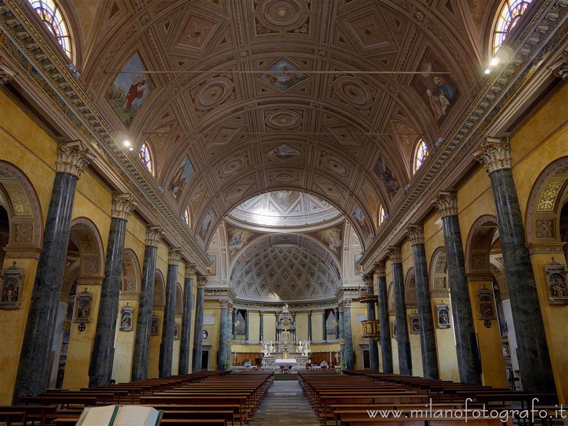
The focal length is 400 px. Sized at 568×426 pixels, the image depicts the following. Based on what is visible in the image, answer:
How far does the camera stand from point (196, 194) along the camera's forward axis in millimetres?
25578

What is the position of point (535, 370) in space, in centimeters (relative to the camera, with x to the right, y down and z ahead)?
(591, 371, 952)

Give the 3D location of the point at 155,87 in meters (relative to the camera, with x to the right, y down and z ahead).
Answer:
(-5.26, -5.12, 16.55)

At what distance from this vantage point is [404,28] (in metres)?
14.5

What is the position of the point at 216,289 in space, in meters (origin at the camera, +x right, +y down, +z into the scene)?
(-6.58, 7.46, 39.22)

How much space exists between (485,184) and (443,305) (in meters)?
6.65

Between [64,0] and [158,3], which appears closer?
[64,0]

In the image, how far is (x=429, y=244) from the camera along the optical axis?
701 inches

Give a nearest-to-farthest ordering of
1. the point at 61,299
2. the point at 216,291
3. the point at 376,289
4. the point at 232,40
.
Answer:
the point at 232,40 < the point at 61,299 < the point at 376,289 < the point at 216,291

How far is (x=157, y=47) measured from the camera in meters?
15.0

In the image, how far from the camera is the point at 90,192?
13.6 m

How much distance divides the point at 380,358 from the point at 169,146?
772 inches

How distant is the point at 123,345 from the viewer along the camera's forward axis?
56.6 ft

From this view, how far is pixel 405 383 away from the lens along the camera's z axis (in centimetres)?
1293

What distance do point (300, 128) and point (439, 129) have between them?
9.34 meters

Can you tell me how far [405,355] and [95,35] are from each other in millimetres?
19002

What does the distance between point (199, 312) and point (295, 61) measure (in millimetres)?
18955

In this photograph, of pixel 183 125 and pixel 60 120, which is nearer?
pixel 60 120

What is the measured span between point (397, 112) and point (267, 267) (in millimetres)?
30580

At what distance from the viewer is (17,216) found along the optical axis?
1055 cm

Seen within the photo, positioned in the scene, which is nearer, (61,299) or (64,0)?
(64,0)

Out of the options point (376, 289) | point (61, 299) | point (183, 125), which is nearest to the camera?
point (183, 125)

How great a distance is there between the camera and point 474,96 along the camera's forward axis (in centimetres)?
1259
